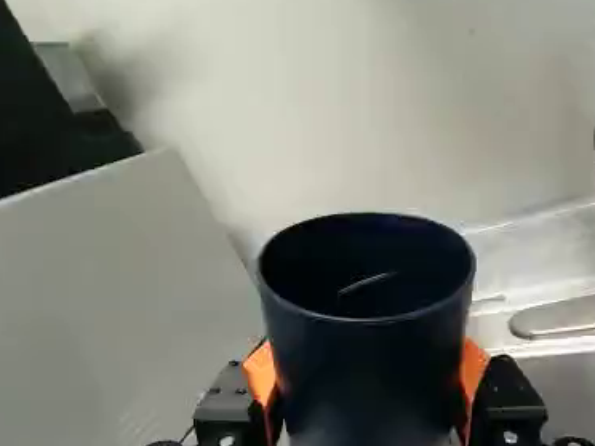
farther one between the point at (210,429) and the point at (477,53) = point at (477,53)
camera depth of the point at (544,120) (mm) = 398
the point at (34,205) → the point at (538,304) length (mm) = 521
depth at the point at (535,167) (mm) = 417
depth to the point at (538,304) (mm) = 395
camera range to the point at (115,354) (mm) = 404
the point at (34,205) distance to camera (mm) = 397
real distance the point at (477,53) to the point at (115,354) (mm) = 486
